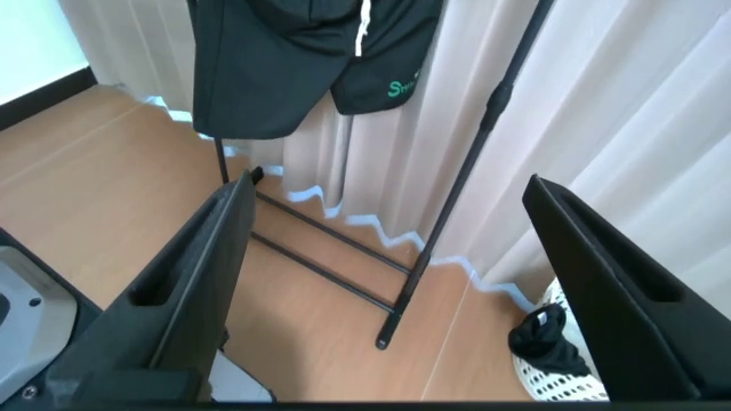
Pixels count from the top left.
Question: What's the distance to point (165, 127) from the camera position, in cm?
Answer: Point (165, 127) is at a depth of 165 cm.

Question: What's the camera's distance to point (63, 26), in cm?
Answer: In camera coordinates, point (63, 26) has a depth of 150 cm.

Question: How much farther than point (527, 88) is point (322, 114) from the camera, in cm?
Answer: Depth-wise, point (322, 114) exceeds point (527, 88) by 42 cm.

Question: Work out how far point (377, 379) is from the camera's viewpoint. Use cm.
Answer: The range from the camera to point (377, 379) is 111 cm.

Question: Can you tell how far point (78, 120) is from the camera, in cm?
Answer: Point (78, 120) sits 159 cm from the camera.

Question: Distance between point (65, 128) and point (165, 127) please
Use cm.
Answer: Taking depth into account, point (65, 128) and point (165, 127) are 39 cm apart.

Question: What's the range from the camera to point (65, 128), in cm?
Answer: Measured from the camera, point (65, 128) is 155 cm away.

